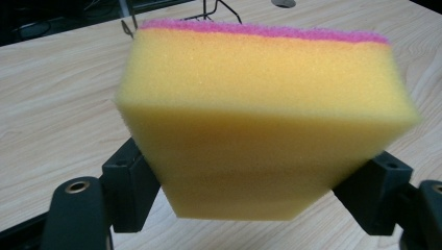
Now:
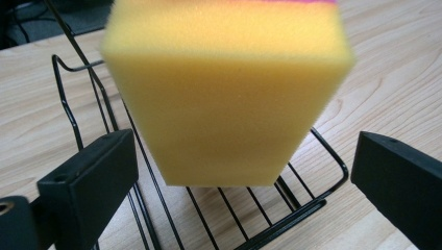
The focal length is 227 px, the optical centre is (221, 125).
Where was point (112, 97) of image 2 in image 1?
hidden
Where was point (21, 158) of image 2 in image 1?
[95, 90]
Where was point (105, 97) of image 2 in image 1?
hidden
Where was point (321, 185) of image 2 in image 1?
hidden
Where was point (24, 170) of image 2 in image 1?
[99, 95]
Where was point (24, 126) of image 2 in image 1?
[93, 73]
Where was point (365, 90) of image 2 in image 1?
hidden
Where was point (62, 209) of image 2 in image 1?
on the gripper
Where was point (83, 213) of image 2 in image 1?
on the gripper
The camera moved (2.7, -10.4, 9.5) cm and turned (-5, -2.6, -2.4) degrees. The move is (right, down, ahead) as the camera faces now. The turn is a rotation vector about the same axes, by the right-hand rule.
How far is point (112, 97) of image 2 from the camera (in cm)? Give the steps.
Same point in image 1: hidden, so can't triangulate
Depth by eye ≈ 22.7 cm
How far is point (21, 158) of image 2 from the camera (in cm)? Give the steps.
Same point in image 1: (95, 90)
Lens distortion: small
Without the rotation = (95, 90) rotated by (5, 2.6, 2.4) degrees = (108, 65)
Parallax in y = 65 - 158 = -93 px
Pixels from centre = 65 - 125 = -60 px
Depth = (focal length * move down - pixels from centre * move ahead) / parallax = (227 * (-10.4) - (-60) * 9.5) / (-93) = (-2360.8 - (-570)) / (-93) = -1790.8 / (-93) = 19.3 cm
